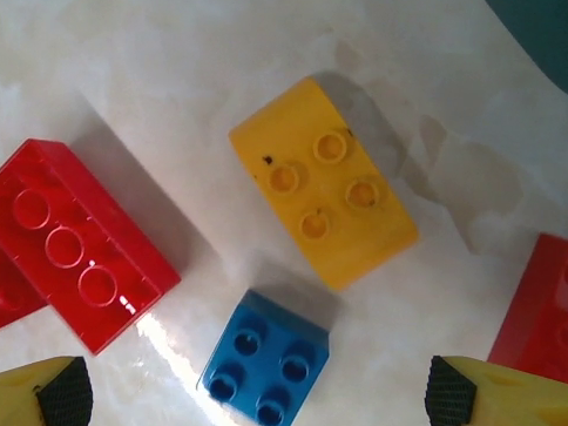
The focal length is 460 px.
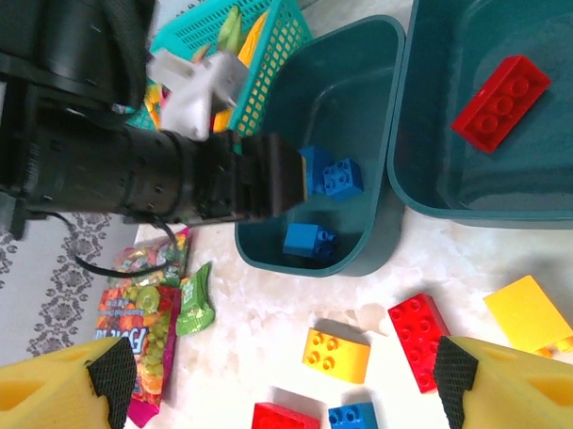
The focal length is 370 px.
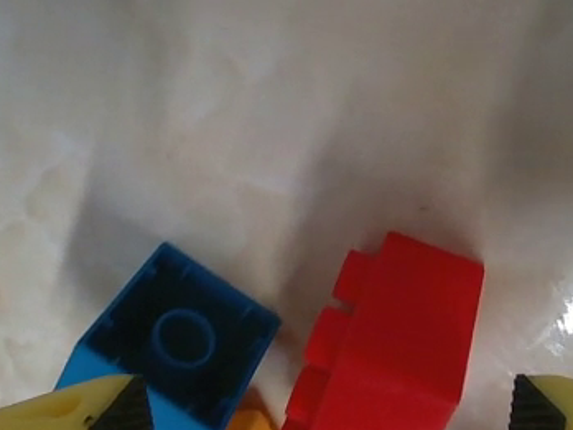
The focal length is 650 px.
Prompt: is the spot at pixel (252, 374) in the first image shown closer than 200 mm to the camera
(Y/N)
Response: Y

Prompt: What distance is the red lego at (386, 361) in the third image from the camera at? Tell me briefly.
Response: Approximately 98 mm.

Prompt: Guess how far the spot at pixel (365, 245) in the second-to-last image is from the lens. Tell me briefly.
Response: Depth: 270 mm.

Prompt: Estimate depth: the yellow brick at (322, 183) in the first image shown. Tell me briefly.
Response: Roughly 134 mm.

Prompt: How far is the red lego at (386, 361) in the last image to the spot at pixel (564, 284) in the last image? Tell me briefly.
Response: About 39 mm, straight-line.

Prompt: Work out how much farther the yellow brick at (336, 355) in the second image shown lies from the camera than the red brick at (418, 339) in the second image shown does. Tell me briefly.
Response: Roughly 43 mm.

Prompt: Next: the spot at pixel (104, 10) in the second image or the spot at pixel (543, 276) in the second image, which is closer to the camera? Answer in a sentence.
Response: I'd say the spot at pixel (104, 10) in the second image.

